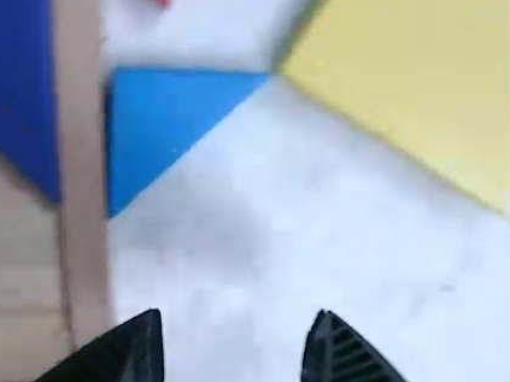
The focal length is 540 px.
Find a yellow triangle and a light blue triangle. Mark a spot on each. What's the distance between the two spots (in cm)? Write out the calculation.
Yellow triangle: at (429, 68), depth ≈ 11.9 cm
Light blue triangle: at (158, 116), depth ≈ 12.4 cm
Gap in the image plane ≈ 6.0 cm
Depth gap = 12.4 − 11.9 = 0.5 cm
Straight-line distance = √(gap in the image plane² + depth gap²) = √(6.0² + 0.5²) = 6.0 cm
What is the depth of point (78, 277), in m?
0.137
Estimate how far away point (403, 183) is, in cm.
13.4
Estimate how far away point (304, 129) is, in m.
0.129
